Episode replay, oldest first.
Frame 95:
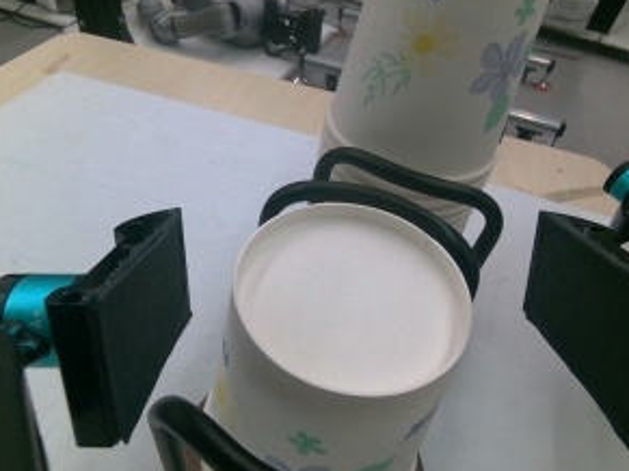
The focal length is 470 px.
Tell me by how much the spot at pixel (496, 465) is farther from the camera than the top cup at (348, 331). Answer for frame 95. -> 112 millimetres behind.
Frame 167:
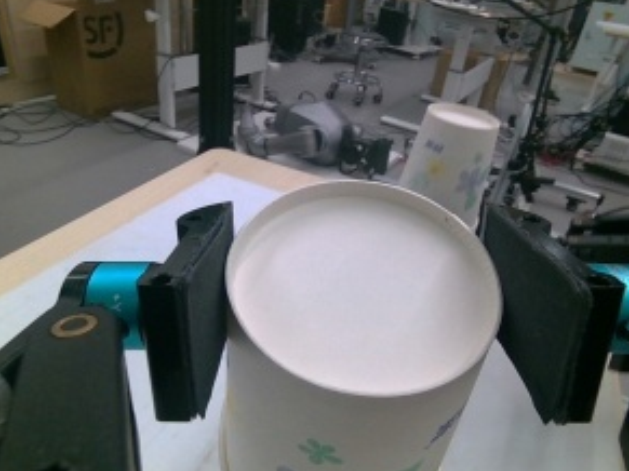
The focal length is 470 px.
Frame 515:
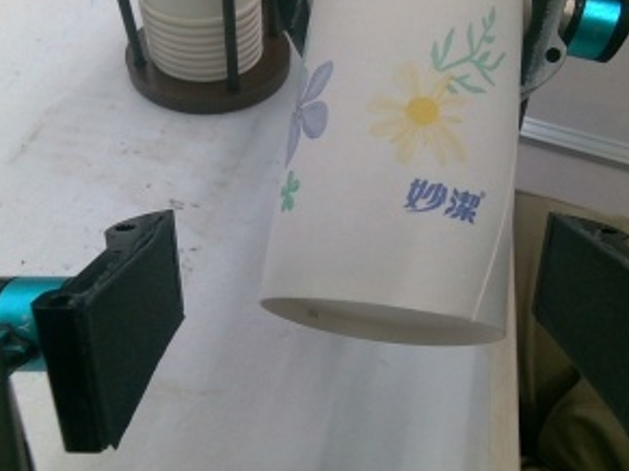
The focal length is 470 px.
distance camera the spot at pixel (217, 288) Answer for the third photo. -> Approximately 218 millimetres.
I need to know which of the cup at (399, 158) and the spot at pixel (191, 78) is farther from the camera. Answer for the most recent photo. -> The spot at pixel (191, 78), it's more distant.
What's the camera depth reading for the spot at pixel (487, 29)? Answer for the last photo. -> Looks like 95 millimetres.
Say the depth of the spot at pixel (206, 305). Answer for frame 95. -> It's 264 millimetres away.
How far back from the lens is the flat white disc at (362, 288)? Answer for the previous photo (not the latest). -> The camera is 92 millimetres from the flat white disc at (362, 288).
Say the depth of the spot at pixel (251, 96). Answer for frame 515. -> Estimated at 289 millimetres.
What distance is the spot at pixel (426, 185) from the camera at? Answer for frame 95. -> 152 millimetres from the camera.
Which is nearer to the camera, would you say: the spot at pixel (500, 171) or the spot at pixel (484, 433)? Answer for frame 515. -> The spot at pixel (500, 171) is in front.
